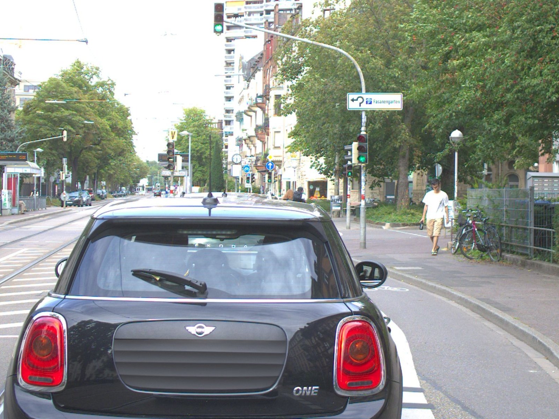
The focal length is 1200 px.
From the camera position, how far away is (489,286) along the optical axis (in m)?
18.2

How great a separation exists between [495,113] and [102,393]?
16.3 meters

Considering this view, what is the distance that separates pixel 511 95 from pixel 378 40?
36341 mm

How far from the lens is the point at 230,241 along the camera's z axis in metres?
5.06

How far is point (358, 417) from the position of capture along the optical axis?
4611 millimetres

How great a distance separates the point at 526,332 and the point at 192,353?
8744 millimetres

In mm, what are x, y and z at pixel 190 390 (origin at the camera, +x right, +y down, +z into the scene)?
(-339, 689, 4586)

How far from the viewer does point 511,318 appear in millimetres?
13705

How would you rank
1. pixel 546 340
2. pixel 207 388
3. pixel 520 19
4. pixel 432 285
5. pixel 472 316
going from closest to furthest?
pixel 207 388 < pixel 546 340 < pixel 472 316 < pixel 520 19 < pixel 432 285

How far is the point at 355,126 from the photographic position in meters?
54.6

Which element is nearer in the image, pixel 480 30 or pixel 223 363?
pixel 223 363

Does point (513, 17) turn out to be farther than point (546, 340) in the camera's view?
Yes

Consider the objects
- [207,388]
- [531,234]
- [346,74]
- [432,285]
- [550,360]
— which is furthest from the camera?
[346,74]

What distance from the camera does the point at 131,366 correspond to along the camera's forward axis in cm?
443

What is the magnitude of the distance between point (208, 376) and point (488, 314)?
1106cm

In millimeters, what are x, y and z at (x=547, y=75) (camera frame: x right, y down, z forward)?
(3950, -1961, 17686)

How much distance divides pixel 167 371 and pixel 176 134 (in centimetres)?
4160

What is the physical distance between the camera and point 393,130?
177 ft

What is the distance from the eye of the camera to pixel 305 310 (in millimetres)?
4706

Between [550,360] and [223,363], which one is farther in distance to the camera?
[550,360]

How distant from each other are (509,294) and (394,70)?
36.1 metres

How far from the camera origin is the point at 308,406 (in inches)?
181

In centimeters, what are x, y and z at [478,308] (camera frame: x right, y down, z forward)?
(262, 130, 1584)
